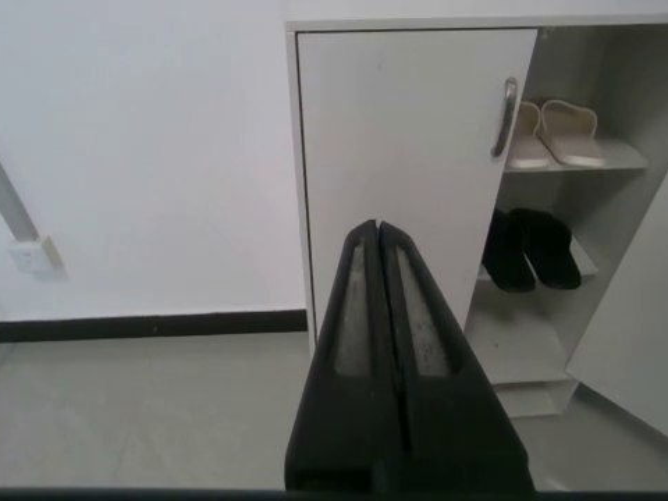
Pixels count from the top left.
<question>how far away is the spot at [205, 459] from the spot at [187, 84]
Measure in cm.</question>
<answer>~64.4 cm</answer>
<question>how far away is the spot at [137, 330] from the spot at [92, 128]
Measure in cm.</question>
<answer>~46.2 cm</answer>
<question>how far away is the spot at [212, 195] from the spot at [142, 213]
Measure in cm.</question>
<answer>~13.4 cm</answer>
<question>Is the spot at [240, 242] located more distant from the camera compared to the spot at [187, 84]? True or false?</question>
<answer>true</answer>
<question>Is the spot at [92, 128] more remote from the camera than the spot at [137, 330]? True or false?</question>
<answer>false</answer>
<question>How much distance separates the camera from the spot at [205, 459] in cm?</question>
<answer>~82.6 cm</answer>
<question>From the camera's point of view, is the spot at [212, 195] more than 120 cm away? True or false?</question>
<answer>false</answer>
